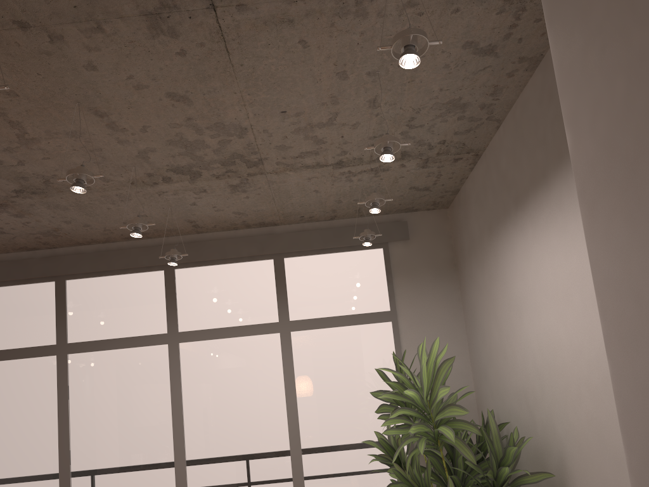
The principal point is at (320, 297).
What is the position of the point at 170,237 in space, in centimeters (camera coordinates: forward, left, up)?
(525, 141, 57)

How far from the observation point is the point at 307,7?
7.60 ft

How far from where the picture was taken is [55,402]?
16.5ft

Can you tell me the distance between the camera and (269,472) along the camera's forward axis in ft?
16.0

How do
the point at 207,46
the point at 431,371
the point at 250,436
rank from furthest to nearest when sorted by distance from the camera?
the point at 250,436, the point at 431,371, the point at 207,46

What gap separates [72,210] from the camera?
4.32 meters

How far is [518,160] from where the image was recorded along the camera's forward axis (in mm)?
3360

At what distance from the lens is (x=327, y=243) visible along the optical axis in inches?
203

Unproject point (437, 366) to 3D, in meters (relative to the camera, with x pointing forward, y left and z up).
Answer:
(3.39, -0.71, -0.41)

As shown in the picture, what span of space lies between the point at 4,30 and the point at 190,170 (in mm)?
1602

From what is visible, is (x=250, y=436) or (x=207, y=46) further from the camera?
(x=250, y=436)

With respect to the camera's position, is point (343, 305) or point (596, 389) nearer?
point (596, 389)

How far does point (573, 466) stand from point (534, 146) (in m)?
1.75

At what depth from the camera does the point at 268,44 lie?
253 cm

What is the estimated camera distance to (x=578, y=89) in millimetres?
1081

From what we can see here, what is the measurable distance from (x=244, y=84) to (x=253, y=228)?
246cm

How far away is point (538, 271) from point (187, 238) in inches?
128

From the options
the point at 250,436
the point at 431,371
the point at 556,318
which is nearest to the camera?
the point at 556,318

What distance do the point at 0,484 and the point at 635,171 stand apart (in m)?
5.52

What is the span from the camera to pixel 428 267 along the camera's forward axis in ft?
16.9

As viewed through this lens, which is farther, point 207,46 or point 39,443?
point 39,443

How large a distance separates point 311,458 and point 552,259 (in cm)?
281

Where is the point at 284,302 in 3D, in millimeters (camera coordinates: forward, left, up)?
(5110, 325, -45)
